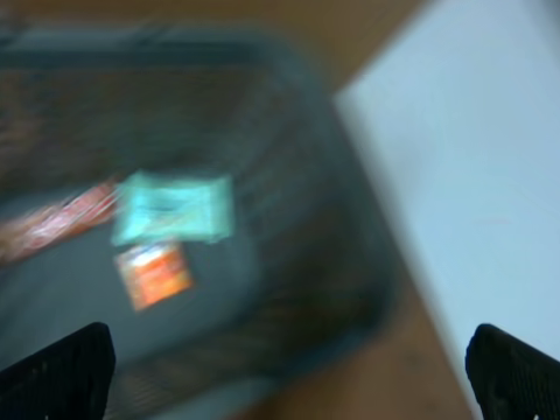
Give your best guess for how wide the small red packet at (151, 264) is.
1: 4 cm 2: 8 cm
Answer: 2
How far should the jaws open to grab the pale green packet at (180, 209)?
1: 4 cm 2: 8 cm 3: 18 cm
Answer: 2
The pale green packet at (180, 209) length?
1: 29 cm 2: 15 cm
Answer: 2
